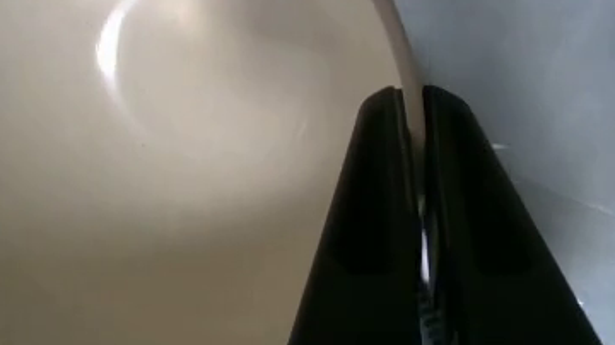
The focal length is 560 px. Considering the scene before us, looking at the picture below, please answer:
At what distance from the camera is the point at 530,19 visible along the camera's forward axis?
0.572 m

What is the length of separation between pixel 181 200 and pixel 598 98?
54.3 cm

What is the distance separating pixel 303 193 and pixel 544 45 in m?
0.510

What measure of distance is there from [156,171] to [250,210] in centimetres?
3.2

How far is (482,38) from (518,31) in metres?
0.040

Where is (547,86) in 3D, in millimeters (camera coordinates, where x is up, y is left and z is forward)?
(96, -268, 587)

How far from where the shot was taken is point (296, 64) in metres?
0.153

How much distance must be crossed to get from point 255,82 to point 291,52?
0.015m

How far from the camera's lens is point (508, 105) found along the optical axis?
605 millimetres

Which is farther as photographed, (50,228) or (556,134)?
(556,134)

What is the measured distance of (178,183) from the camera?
17.7 cm

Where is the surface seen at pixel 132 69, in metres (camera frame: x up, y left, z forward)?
(0.031, 0.052, 0.171)

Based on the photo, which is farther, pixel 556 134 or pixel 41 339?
pixel 556 134

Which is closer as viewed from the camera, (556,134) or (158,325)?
(158,325)

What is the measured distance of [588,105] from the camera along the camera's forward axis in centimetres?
58.0

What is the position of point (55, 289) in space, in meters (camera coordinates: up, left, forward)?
(-0.032, 0.070, 0.168)

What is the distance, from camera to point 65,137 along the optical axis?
175mm

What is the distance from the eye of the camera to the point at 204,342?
160 mm

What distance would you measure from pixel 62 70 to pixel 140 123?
27 millimetres

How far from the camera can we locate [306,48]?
0.490 ft

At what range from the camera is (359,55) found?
0.461 feet
